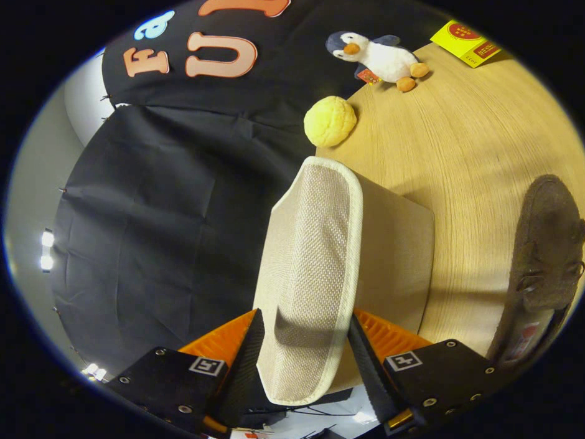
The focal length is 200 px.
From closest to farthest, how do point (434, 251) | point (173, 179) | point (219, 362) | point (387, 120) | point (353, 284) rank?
1. point (219, 362)
2. point (353, 284)
3. point (434, 251)
4. point (387, 120)
5. point (173, 179)

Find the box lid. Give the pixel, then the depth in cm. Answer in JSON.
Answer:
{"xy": [310, 269], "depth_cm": 12.1}

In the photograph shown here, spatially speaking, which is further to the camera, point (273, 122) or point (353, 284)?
point (273, 122)

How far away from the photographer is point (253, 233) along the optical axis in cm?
86.3

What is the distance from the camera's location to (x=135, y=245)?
686 mm

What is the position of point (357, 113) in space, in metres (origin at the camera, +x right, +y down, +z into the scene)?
(0.179, -0.349, 0.484)

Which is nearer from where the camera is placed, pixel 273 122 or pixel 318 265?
pixel 318 265

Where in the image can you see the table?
(475, 132)

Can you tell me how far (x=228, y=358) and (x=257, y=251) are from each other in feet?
2.60

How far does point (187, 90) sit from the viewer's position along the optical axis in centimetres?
70.5

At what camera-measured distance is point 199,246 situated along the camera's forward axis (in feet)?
2.55

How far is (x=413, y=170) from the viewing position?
0.29m

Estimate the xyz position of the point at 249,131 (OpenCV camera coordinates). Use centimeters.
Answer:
(-21.7, -51.1, 92.4)

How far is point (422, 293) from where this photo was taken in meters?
0.20

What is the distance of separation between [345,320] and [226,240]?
2.542ft

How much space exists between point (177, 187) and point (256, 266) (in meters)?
0.54

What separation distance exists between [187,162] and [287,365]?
977 millimetres

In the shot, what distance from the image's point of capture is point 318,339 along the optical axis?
0.351ft

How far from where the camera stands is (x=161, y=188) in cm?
77.7
